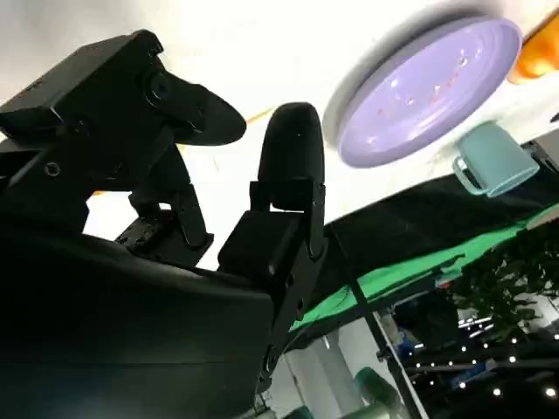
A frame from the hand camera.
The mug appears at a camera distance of 50.4 centimeters.
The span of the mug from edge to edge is 9.5 centimeters.
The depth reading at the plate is 35.9 centimeters.
